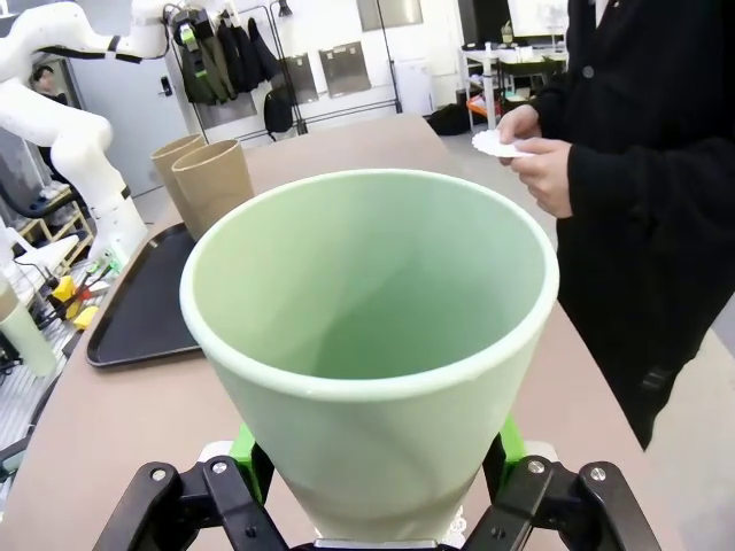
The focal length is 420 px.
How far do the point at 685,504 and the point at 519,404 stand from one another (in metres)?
1.076

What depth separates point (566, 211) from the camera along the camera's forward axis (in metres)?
0.436

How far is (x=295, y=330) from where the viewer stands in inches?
5.30

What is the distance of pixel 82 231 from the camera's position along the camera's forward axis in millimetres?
3059

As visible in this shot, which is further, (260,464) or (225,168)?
(225,168)

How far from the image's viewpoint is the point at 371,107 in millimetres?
4020

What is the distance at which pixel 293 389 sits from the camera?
0.063 m

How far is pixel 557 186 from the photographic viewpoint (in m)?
0.420

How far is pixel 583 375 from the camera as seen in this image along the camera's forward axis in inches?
11.84

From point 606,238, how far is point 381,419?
51.7cm

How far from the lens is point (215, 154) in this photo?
0.481m

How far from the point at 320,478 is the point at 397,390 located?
3.9 cm

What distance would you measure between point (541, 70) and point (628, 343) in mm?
2554

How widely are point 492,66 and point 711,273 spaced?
2.756 meters

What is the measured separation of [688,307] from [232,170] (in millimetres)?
578

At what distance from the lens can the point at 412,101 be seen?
150.95 inches

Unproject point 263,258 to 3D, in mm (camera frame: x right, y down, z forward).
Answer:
(-30, -10, 116)

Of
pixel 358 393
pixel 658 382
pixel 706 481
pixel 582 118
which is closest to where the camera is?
pixel 358 393

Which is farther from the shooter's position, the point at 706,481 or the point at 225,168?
the point at 706,481

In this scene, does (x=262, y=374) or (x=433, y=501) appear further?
(x=433, y=501)

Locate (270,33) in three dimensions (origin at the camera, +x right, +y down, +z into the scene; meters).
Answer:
(-0.938, -2.460, 3.364)

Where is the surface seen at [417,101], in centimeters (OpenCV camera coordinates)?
(48.1, -189.7, 383.6)

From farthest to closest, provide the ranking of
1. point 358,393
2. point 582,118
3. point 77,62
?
1. point 77,62
2. point 582,118
3. point 358,393
